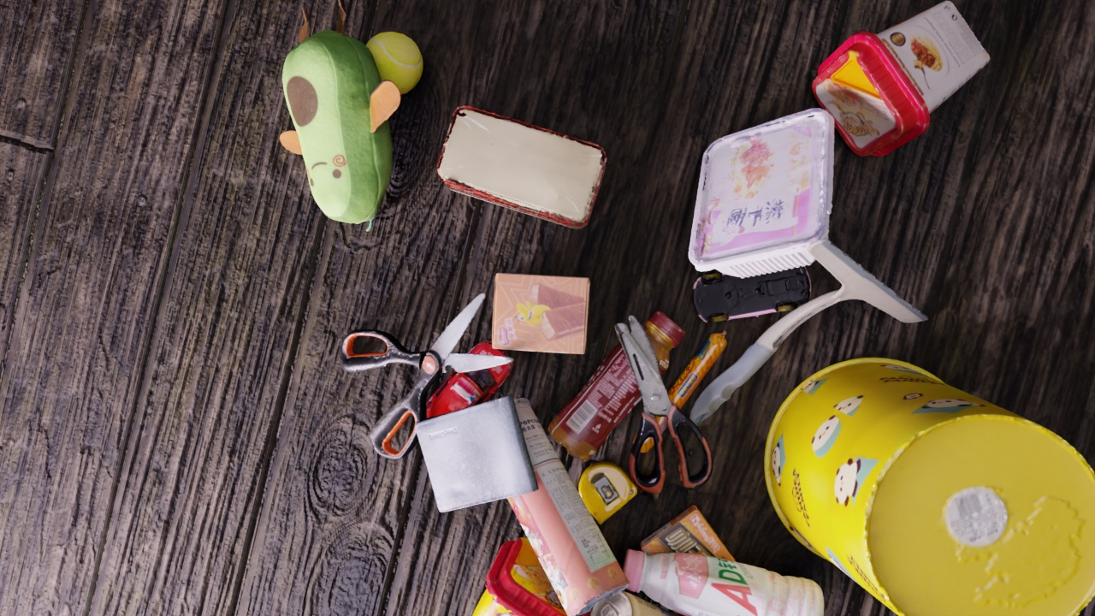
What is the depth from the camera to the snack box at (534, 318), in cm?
82.0
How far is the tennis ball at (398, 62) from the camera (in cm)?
84.2
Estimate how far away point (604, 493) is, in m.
0.84
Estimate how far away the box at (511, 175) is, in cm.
82.7
